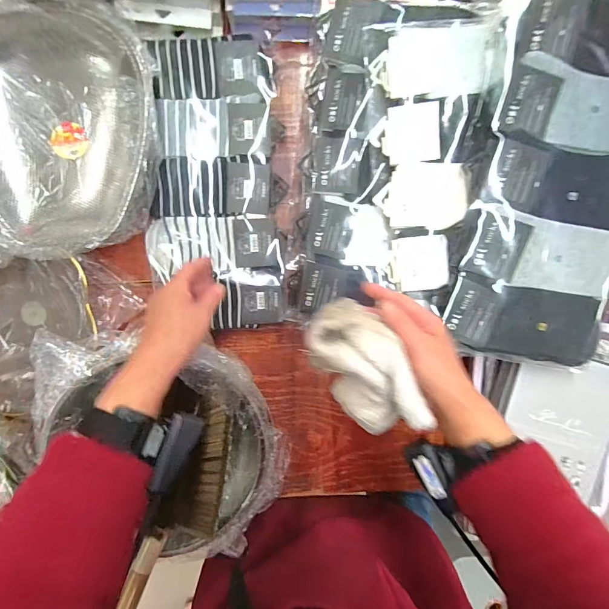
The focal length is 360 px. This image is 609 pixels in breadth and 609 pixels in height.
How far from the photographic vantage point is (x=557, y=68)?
40.6 cm

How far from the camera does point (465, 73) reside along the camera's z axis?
16.80 inches

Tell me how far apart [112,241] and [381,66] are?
41.5cm

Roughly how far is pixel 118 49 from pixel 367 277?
42.6 centimetres

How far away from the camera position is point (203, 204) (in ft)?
1.731

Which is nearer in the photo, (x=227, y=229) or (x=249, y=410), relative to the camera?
(x=249, y=410)

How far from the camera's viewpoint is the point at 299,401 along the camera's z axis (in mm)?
593

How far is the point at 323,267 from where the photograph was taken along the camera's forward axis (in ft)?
1.654

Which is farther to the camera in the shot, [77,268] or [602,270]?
[77,268]

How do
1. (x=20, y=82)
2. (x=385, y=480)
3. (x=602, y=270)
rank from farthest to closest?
(x=385, y=480) → (x=20, y=82) → (x=602, y=270)

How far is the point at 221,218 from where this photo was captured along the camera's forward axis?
0.531 m

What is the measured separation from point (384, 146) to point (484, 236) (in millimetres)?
166

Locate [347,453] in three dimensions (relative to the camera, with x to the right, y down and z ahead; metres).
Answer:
(0.071, 0.246, 0.603)

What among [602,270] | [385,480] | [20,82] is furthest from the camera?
[385,480]

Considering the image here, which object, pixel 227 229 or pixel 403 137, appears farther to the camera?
pixel 227 229

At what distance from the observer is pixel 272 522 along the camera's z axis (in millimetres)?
578

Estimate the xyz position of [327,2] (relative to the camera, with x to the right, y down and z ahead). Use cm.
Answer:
(3.1, -41.0, 49.4)

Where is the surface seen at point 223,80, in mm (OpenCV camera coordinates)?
(-114, -317, 516)

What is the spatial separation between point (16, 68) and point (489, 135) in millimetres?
598

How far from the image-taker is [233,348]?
1.887 ft

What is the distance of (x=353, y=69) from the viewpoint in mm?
478

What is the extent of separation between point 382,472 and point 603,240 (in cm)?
44.7

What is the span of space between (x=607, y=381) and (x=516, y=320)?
0.558 feet
